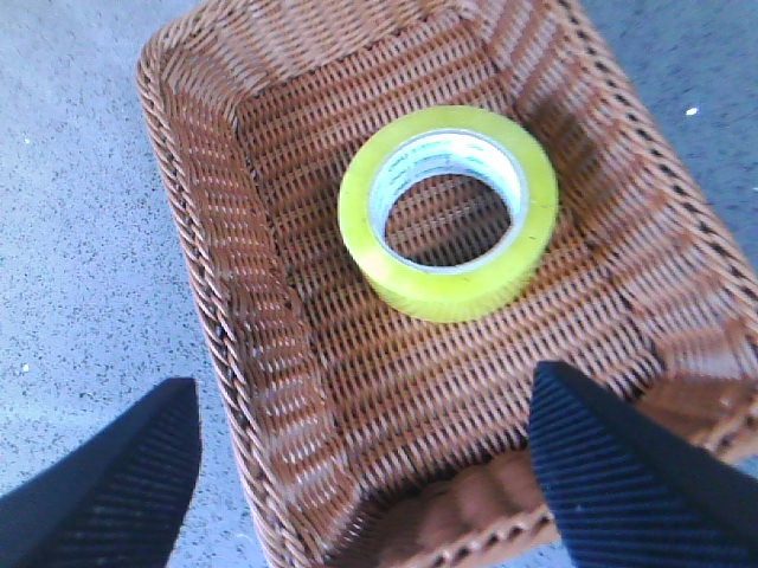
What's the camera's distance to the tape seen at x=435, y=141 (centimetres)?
31.9 centimetres

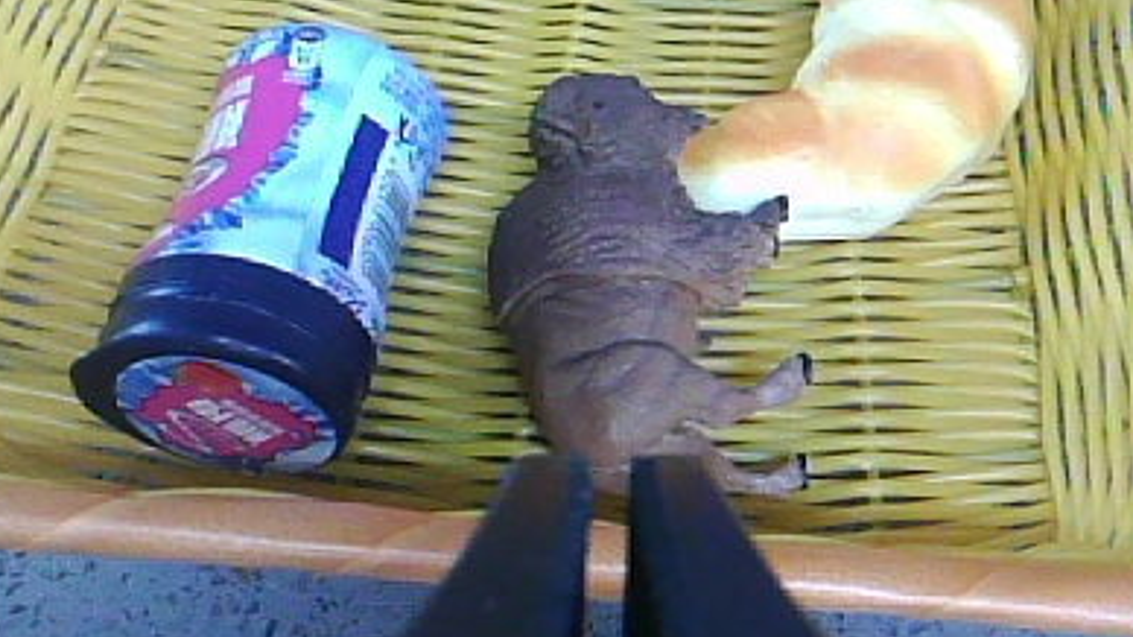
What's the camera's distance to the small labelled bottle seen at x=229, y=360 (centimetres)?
24.2 centimetres

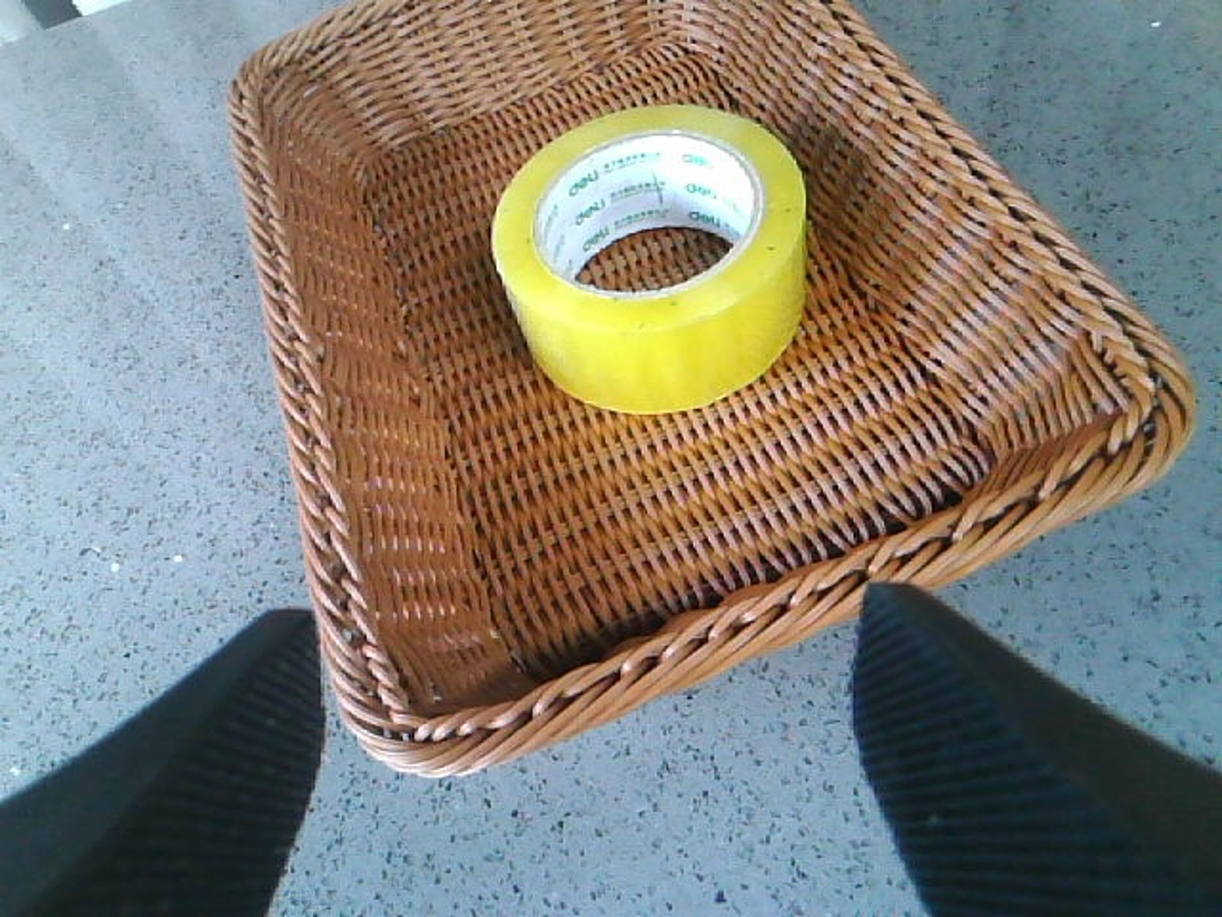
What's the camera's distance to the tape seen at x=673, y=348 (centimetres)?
30.6 centimetres

